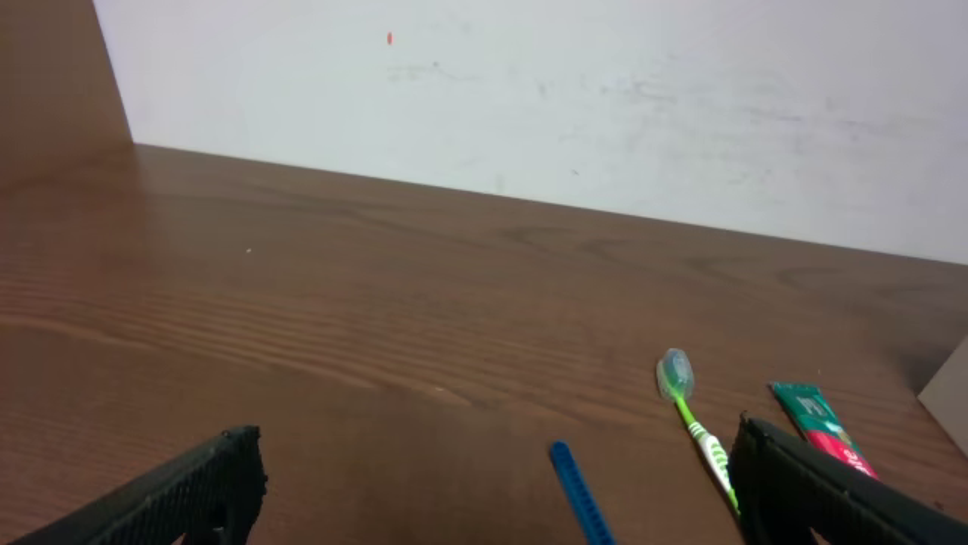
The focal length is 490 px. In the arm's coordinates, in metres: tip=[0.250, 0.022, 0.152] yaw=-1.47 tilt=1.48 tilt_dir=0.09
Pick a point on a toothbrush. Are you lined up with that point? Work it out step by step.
Toothbrush: at (673, 370)
Spot straight below the gripper: below the image
Gap right in the image ≈ 0.149 m
Gap up in the image ≈ 0.195 m
Image right, in the arm's axes = (cos(yaw), sin(yaw)) = (cos(-1.47), sin(-1.47)) = (0.101, -0.995)
Image up, in the arm's axes = (-sin(yaw), cos(yaw)) = (0.995, 0.101)
Move = gap right × image right + gap up × image up = 0.149 × (0.101, -0.995) + 0.195 × (0.995, 0.101) = (0.209, -0.129) m
New position = tip + move = (0.250, 0.022) + (0.209, -0.129) = (0.459, -0.107) m
Distance to move = √(0.209² + (-0.129)²) = 0.246 m
Lined up (within 0.02 m)? 0.246 ≥ 0.02, so no
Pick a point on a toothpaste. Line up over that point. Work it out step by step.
Toothpaste: at (802, 398)
Spot straight below the gripper: below the image
Gap right in the image ≈ 0.245 m
Gap up in the image ≈ 0.186 m
Image right, in the arm's axes = (cos(yaw), sin(yaw)) = (cos(-1.47), sin(-1.47)) = (0.101, -0.995)
Image up, in the arm's axes = (-sin(yaw), cos(yaw)) = (0.995, 0.101)
Move = gap right × image right + gap up × image up = 0.245 × (0.101, -0.995) + 0.186 × (0.995, 0.101) = (0.210, -0.225) m
New position = tip + move = (0.250, 0.022) + (0.210, -0.225) = (0.460, -0.203) m
Distance to move = √(0.210² + (-0.225)²) = 0.308 m
Lined up before the move (within 0.02 m)? 0.308 ≥ 0.02, so no
